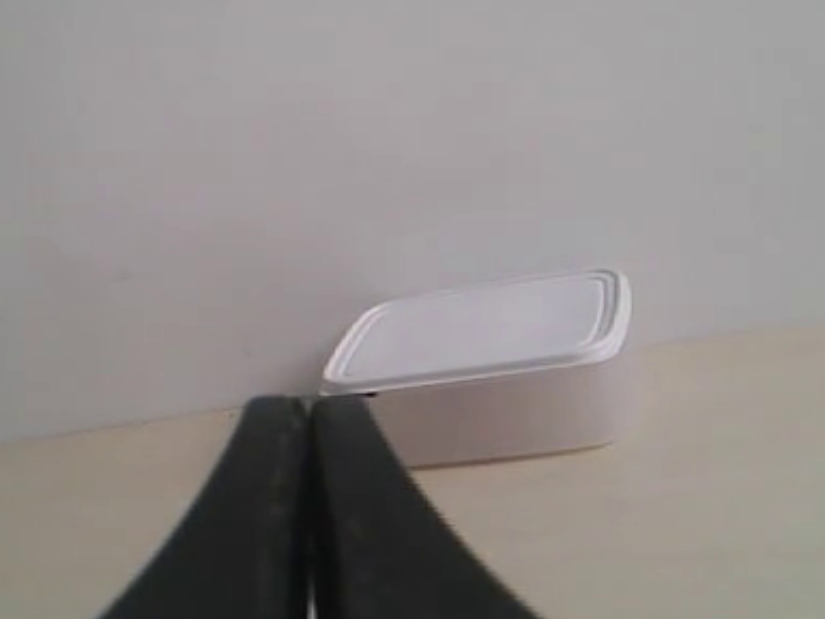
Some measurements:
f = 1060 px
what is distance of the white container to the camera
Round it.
63 cm

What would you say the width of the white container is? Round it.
19 cm

